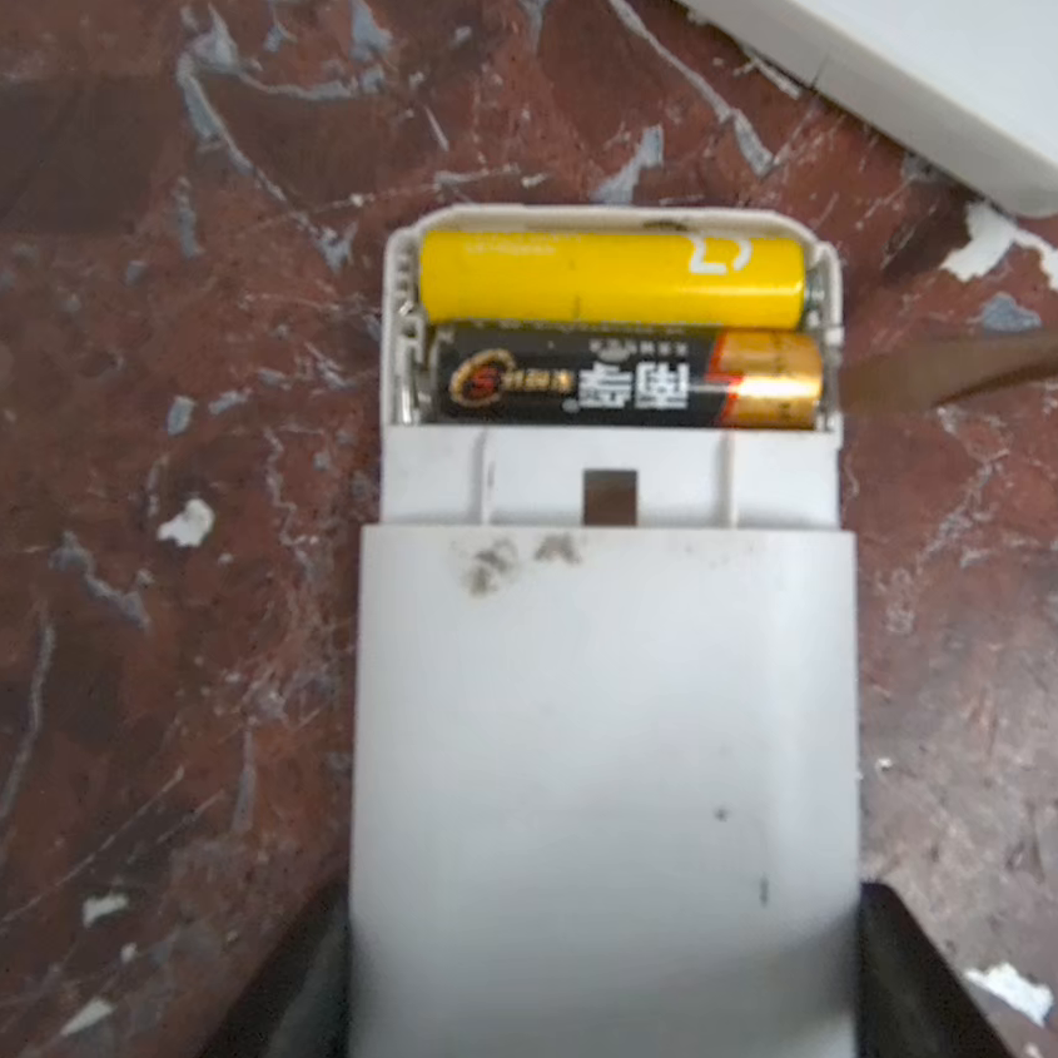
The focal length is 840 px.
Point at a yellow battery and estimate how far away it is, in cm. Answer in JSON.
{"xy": [616, 282], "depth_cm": 9.3}
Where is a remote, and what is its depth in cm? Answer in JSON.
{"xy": [601, 753], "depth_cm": 8.4}
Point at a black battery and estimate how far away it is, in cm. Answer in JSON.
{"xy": [625, 381], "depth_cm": 9.2}
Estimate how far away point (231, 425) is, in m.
0.105
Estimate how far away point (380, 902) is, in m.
0.084
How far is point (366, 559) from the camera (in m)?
0.089
